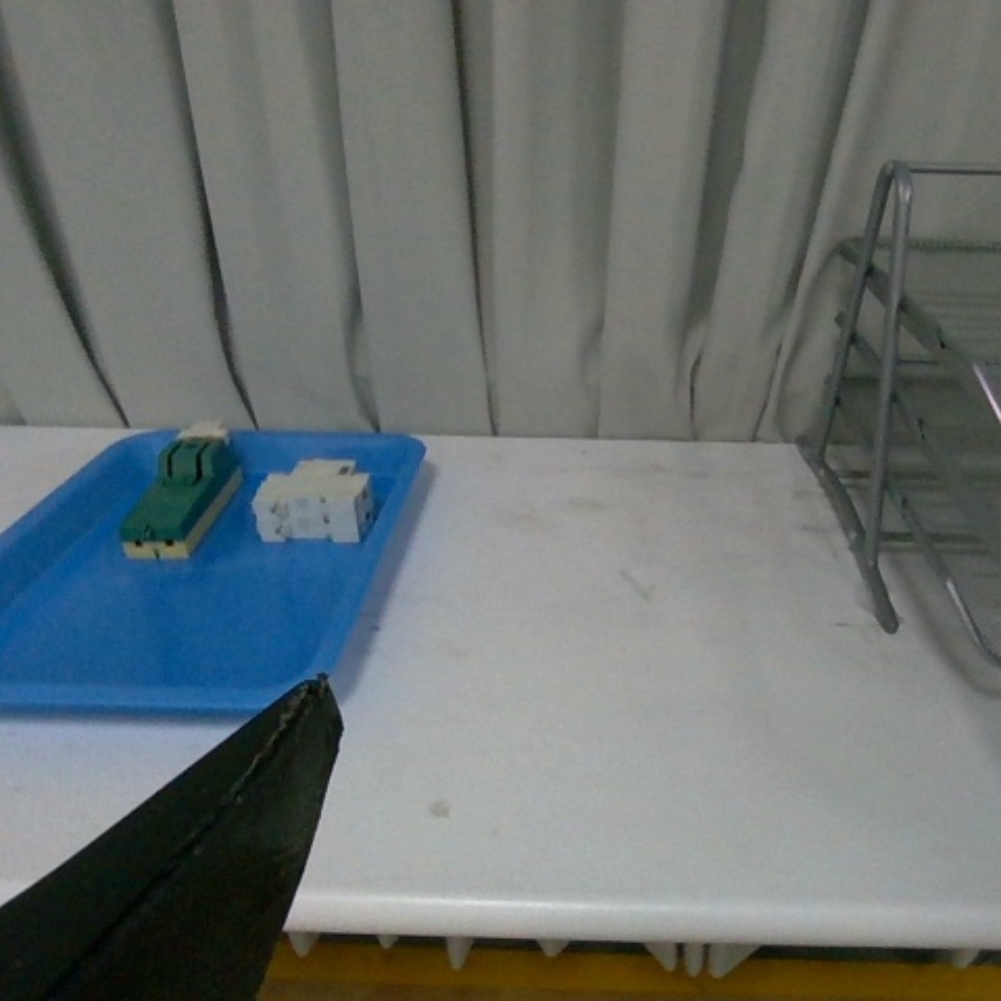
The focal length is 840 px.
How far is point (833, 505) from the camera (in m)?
0.664
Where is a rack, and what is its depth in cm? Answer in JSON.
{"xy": [885, 418], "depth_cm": 53.1}
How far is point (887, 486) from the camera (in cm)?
55.8
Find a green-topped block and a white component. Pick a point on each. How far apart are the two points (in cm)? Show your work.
Green-topped block: at (180, 491), depth ≈ 61.2 cm
White component: at (318, 505), depth ≈ 58.7 cm
Offset across the image ≈ 11.1 cm
Depth offset = 61.2 - 58.7 = 2.5 cm
Total distance = √(offset across the image² + depth offset²) = √(11.1² + 2.5²) = 11.4 cm
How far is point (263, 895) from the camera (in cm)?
8.3
